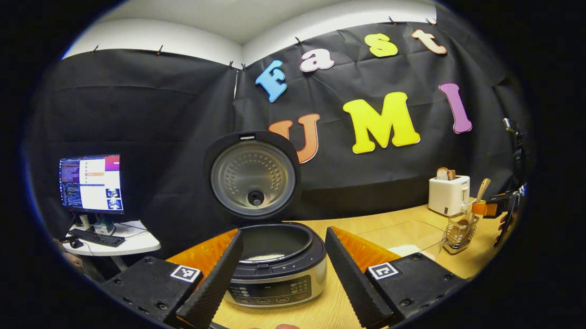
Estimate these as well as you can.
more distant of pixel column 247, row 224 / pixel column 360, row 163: Pixel column 360, row 163
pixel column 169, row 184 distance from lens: 0.755 m
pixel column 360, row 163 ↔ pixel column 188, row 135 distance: 0.956 m
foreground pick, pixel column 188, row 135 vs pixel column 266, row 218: Pixel column 266, row 218
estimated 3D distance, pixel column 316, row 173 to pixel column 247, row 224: 0.526 m
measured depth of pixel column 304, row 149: 0.844 m
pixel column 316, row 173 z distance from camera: 0.808 m
